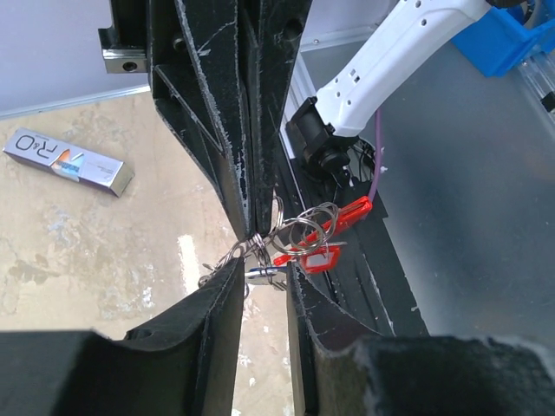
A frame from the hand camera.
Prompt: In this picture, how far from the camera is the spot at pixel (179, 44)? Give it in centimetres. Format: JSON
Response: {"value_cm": 13.3}

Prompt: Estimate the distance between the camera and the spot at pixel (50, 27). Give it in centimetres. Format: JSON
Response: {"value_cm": 52.5}

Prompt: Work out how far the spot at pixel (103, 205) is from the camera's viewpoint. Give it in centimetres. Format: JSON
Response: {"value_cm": 53.8}

